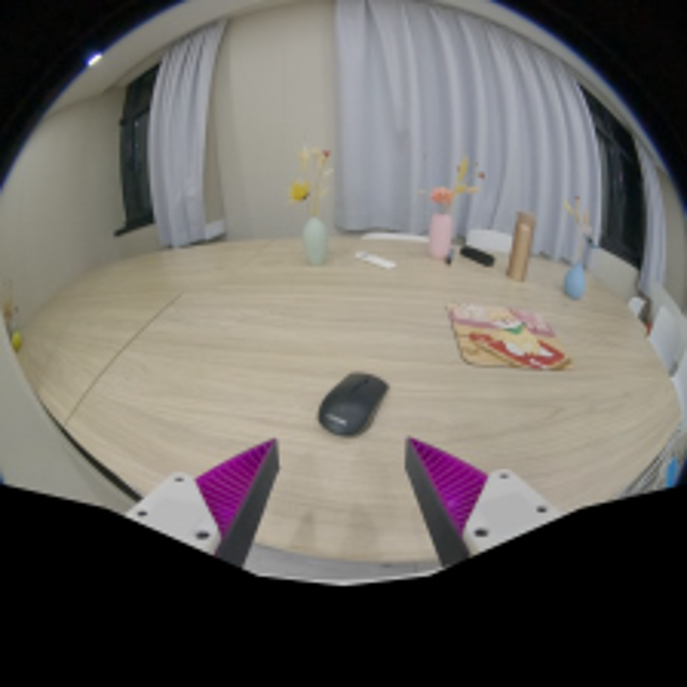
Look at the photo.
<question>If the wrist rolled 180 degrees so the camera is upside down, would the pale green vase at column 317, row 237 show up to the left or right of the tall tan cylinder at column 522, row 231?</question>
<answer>right</answer>
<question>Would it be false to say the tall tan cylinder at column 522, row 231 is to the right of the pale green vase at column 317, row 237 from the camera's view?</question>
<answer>no</answer>
